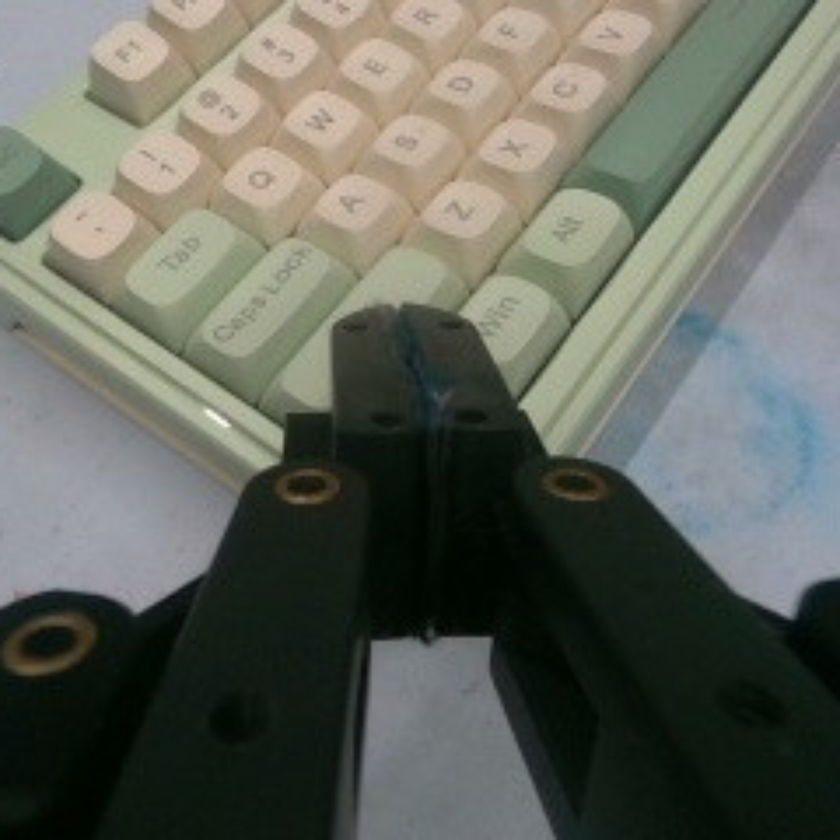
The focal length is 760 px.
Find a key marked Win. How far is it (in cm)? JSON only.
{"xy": [509, 316], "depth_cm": 13.2}
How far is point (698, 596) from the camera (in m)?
0.063
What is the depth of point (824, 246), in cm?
16.3
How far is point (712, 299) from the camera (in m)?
0.161
